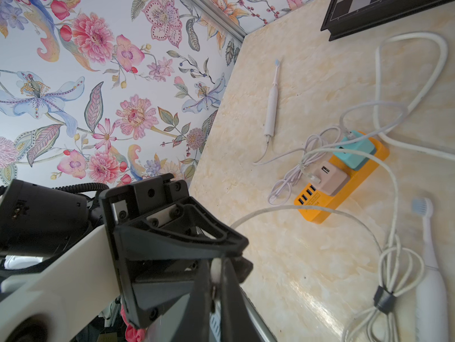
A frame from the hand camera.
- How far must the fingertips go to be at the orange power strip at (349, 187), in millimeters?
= 299
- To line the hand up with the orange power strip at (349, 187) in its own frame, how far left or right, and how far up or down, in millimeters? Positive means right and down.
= 213, 78
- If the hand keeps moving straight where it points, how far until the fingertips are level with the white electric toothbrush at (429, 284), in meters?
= 0.074
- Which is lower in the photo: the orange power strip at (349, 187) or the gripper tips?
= the gripper tips
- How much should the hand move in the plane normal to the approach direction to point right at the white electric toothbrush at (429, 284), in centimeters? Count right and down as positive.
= 23.8, 11.9
